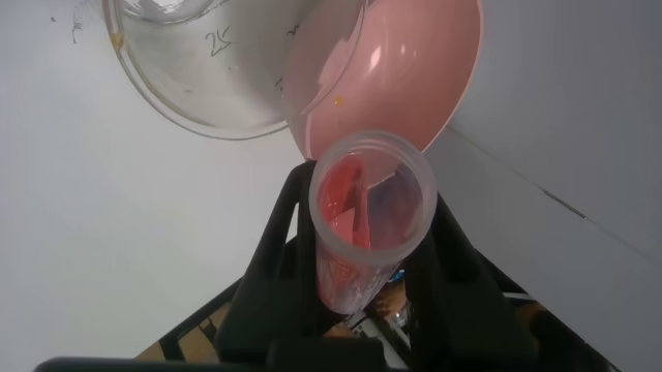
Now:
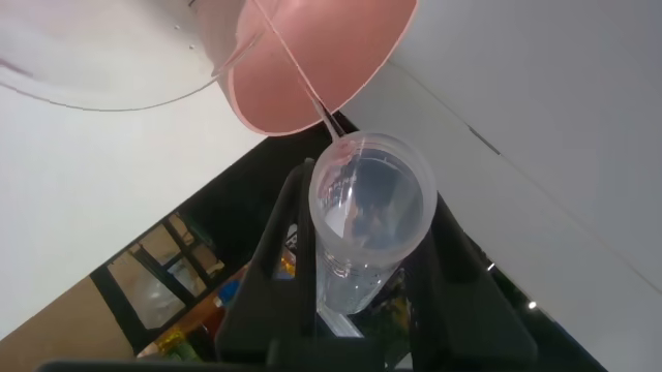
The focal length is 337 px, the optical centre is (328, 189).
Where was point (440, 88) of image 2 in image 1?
[508, 153]
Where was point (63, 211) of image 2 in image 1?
[155, 262]
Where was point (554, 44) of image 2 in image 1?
[629, 94]
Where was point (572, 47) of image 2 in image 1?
[651, 93]
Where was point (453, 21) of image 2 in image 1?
[514, 86]
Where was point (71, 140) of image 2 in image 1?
[172, 195]
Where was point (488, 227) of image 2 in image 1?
[587, 308]
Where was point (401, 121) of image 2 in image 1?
[470, 191]
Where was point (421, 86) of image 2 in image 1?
[488, 153]
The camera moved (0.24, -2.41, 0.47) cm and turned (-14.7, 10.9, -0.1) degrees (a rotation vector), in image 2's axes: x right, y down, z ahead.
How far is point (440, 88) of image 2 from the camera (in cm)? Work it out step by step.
Match in image 1: (508, 153)
Lens distortion: small
Corrected for the turn = (508, 153) rotated by (14.7, -10.9, 0.1) degrees = (440, 68)
Parallax in y = 68 - 88 = -20 px
Pixels from centre = 68 - 189 = -121 px
Depth = (focal length · move down - pixels from centre · move ahead) / parallax = (337 · (-2.41) - (-121) · 0.47) / (-20) = (-812.17 - (-56.87)) / (-20) = -755.3 / (-20) = 37.8 cm
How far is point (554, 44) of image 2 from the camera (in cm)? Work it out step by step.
Match in image 1: (629, 94)
Lens distortion: small
Corrected for the turn = (629, 94) rotated by (14.7, -10.9, 0.1) degrees = (553, 13)
Parallax in y = 13 - 44 = -31 px
Pixels from centre = 13 - 189 = -176 px
Depth = (focal length · move down - pixels from centre · move ahead) / parallax = (337 · (-2.41) - (-176) · 0.47) / (-31) = (-812.17 - (-82.72)) / (-31) = -729.45 / (-31) = 23.5 cm
